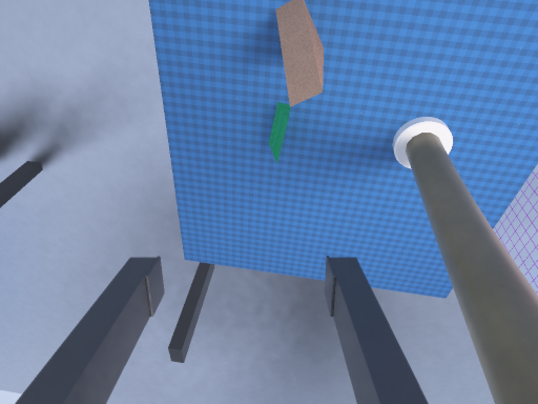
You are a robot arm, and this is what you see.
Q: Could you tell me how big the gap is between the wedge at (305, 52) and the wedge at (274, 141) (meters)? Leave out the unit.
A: 0.072
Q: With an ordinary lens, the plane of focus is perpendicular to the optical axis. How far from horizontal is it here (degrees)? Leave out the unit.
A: 40
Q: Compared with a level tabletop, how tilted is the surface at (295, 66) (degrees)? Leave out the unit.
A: 65
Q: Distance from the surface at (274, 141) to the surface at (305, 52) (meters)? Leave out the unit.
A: 0.188
